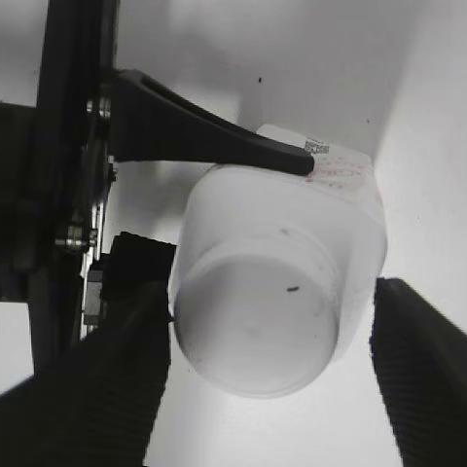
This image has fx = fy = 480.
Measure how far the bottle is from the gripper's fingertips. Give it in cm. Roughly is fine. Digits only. 2
